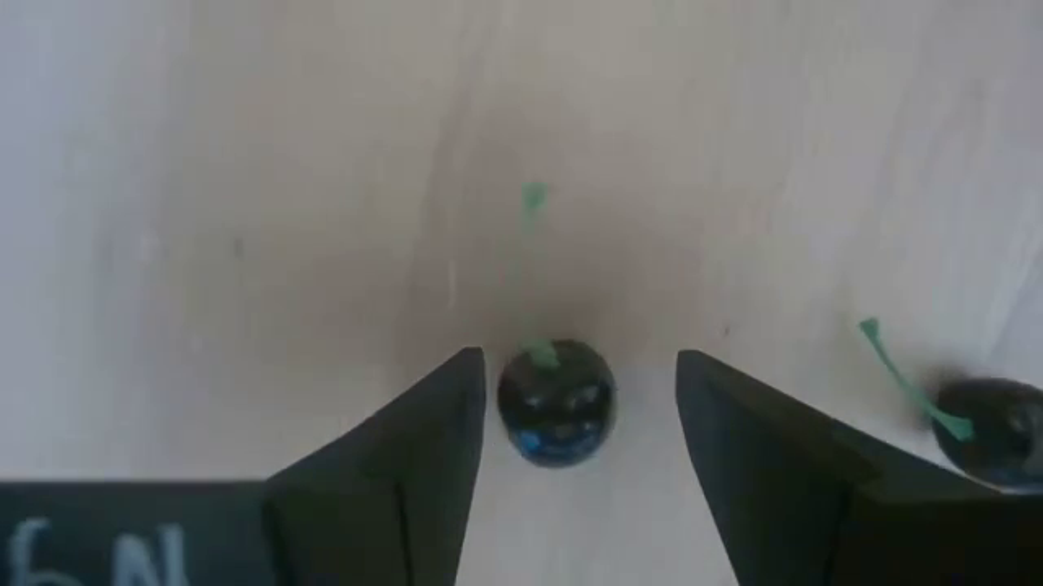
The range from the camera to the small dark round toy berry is 10cm.
